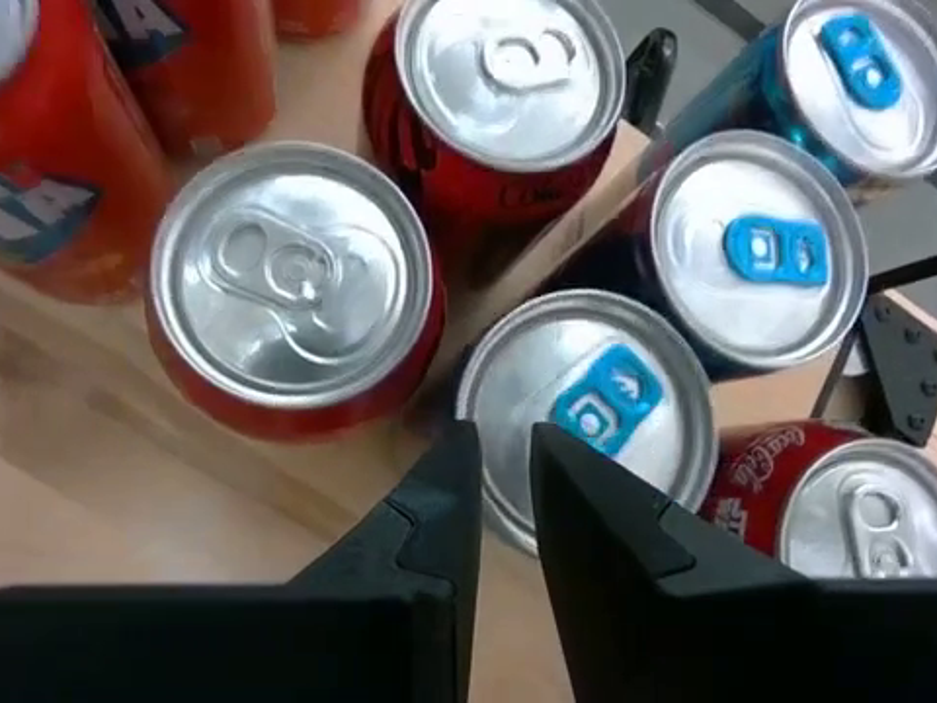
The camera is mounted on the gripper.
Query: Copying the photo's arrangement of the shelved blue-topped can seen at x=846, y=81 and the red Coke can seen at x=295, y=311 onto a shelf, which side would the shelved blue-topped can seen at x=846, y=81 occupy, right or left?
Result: right
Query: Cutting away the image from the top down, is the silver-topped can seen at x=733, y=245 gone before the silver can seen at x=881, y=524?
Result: yes
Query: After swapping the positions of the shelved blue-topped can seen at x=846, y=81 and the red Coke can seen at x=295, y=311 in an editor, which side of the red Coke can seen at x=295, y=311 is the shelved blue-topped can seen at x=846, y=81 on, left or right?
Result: left
